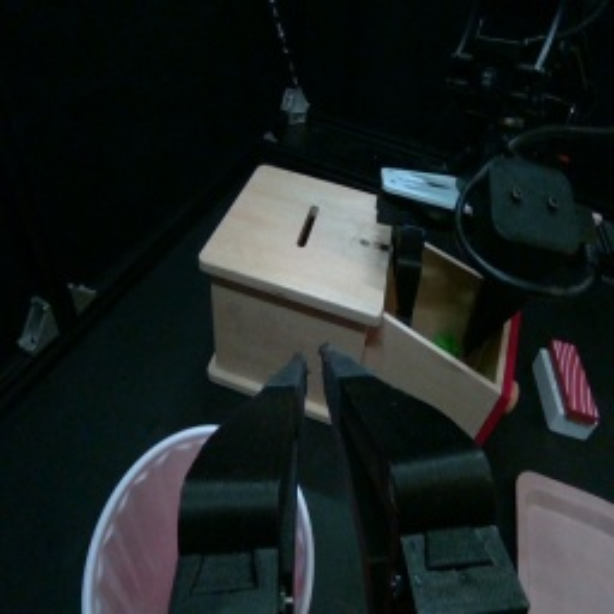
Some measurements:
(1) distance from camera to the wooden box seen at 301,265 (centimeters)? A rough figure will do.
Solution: 32
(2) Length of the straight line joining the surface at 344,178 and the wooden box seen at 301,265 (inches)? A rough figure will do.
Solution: 17
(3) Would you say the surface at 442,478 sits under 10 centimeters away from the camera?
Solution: Yes.
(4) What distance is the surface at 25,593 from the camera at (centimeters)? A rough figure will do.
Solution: 26
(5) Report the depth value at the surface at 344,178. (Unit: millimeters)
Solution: 725
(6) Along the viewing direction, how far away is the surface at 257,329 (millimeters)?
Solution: 343
